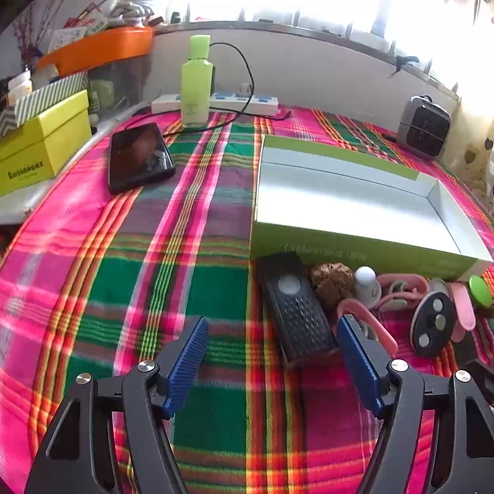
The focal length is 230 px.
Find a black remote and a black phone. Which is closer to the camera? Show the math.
Black remote: pixel (300, 321), depth ~ 11.4 cm
Black phone: pixel (140, 158), depth ~ 21.6 cm
Compare the depths: 11.4 < 21.6
Closer: black remote
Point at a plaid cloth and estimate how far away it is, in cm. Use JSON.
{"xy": [102, 278], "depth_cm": 13.3}
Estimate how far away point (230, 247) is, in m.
0.17
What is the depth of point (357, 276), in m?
0.13
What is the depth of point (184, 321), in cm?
12.7
